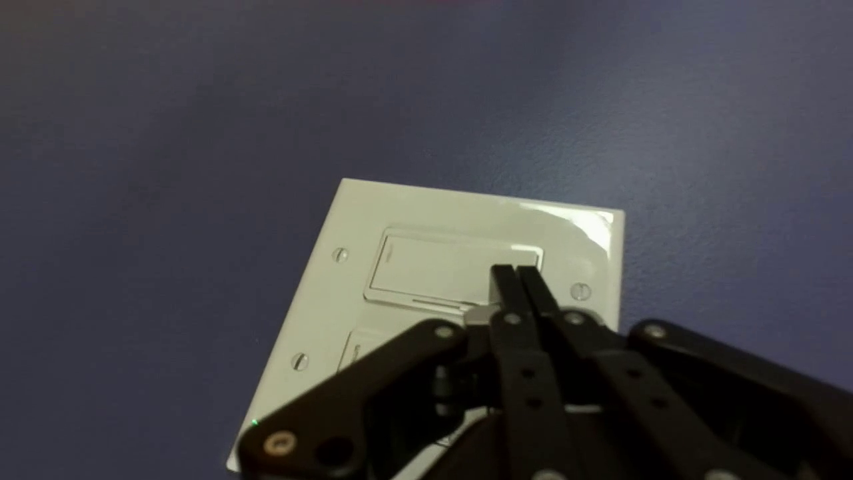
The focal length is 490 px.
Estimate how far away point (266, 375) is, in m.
0.183
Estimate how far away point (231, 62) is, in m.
0.294
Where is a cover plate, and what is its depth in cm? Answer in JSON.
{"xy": [322, 314], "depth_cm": 19.2}
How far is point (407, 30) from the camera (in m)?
0.282
